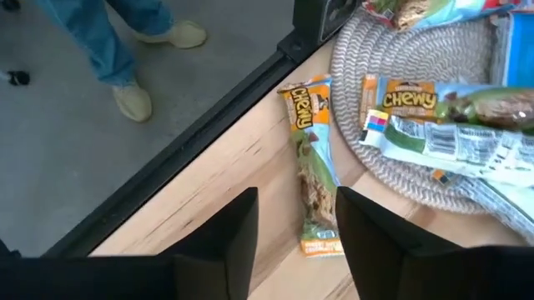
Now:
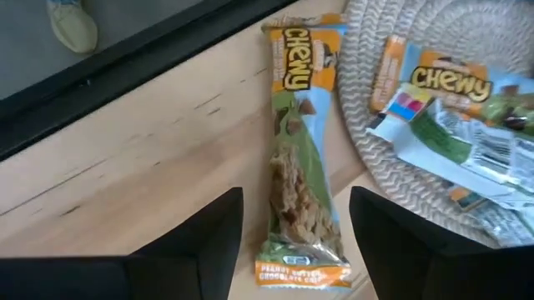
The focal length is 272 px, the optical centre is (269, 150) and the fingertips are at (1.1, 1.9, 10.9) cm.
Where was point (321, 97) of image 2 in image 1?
[321, 128]
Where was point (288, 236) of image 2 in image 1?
[316, 218]
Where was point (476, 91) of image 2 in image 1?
[427, 101]
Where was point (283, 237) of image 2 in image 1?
[313, 219]
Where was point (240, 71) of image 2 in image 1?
[269, 122]
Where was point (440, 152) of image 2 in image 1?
[407, 148]
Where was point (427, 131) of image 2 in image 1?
[394, 136]
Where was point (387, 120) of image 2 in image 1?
[369, 133]
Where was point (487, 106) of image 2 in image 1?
[437, 110]
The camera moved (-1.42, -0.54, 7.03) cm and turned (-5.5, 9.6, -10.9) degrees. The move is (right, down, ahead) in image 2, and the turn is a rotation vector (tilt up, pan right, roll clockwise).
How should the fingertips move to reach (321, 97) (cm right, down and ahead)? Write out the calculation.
Match in image 1: (321, 128)
Lens distortion: small
Corrected for the turn = (321, 128) rotated by (5.5, -9.6, 10.9) degrees = (281, 108)
Shift in x = 281 - 321 = -40 px
Pixels from centre = 281 - 269 = 12 px
Depth = (focal length * move right - pixels from centre * move ahead) / shift = (272 * (-1.42) - 12 * 7.03) / (-40) = (-386.24 - 84.36) / (-40) = -470.6 / (-40) = 11.8 cm
Right of the camera = (x - centre x) * depth / focal length = (321 - 269) * 11.8 / 272 = 2.3 cm
Down from the camera = (y - centre y) * depth / focal length = (97 - 150) * 11.8 / 272 = -2.3 cm
Offset = (right, down, depth) - fingertips = (2.3, -2.3, 11.8) - (1.1, 1.9, 10.9) = (1.2, -4.2, 0.9) cm
Between the fingers? no
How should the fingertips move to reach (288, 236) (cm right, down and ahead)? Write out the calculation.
Match in image 1: (316, 218)
Lens distortion: small
Corrected for the turn = (316, 218) rotated by (5.5, -9.6, 10.9) degrees = (259, 193)
Shift in y = 193 - 236 = -43 px
Pixels from centre = 193 - 150 = 43 px
Depth = (focal length * move down - pixels from centre * move ahead) / shift = (272 * (-0.54) - 43 * 7.03) / (-43) = (-146.88 - 302.29) / (-43) = -449.17 / (-43) = 10.4 cm
Right of the camera = (x - centre x) * depth / focal length = (288 - 269) * 10.4 / 272 = 0.7 cm
Down from the camera = (y - centre y) * depth / focal length = (236 - 150) * 10.4 / 272 = 3.3 cm
Offset = (right, down, depth) - fingertips = (0.7, 3.3, 10.4) - (1.1, 1.9, 10.9) = (-0.4, 1.4, -0.5) cm
Between the fingers? maybe
